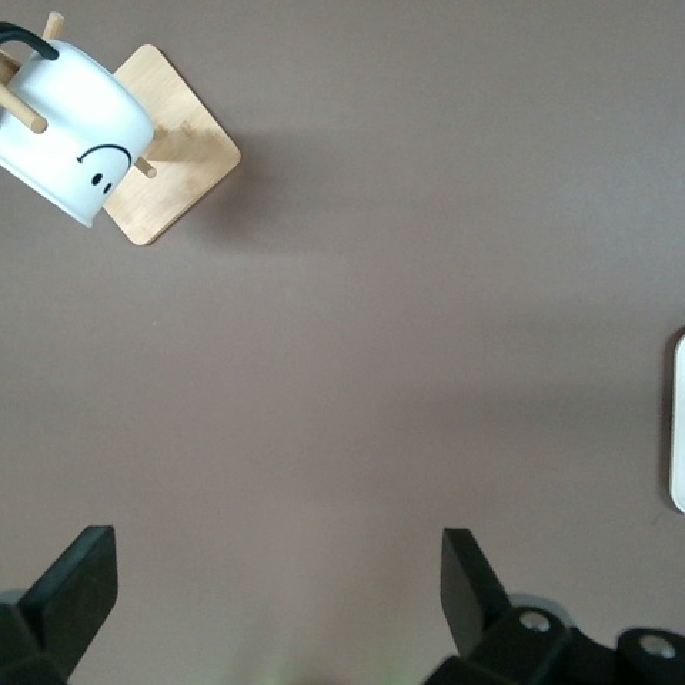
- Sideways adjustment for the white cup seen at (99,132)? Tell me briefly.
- My estimate is 12.7cm to the left.
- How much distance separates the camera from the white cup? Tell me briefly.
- I'd estimate 35.1cm.
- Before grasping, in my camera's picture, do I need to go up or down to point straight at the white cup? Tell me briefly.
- In the picture, up.
